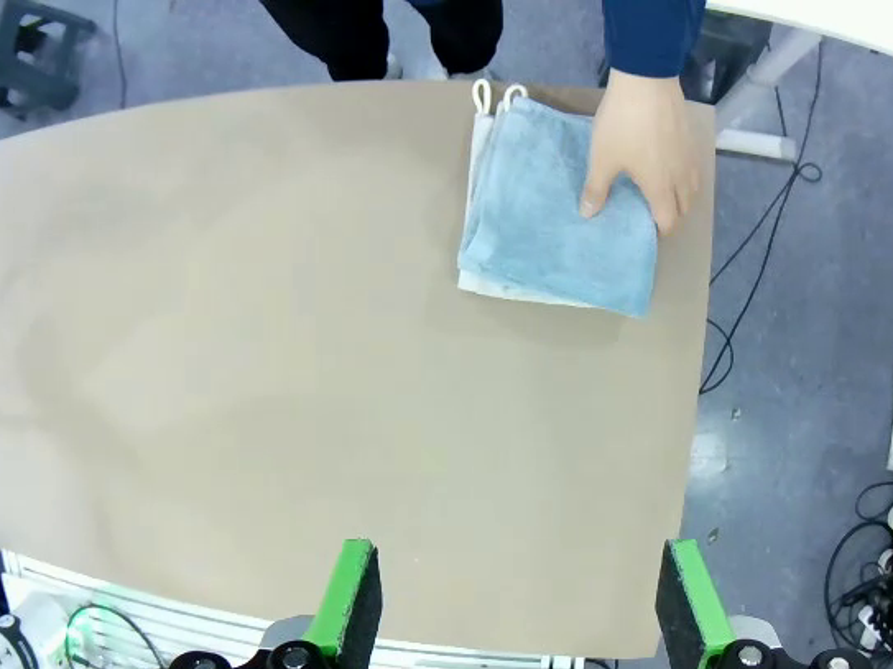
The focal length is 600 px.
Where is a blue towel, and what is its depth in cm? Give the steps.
Pixel: (527, 237)
Endpoints: (476, 183), (654, 225)
Size in the image = sqrt((654 - 476)**2 + (225 - 183)**2) = 183 px
Actual size ~ 16.5 cm
Depth = focal length * actual size / size in the image = 600 * 16.5 / 183 = 54.1 cm
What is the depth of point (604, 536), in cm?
59.9
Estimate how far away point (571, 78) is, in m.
1.345
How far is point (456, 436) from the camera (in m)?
0.590
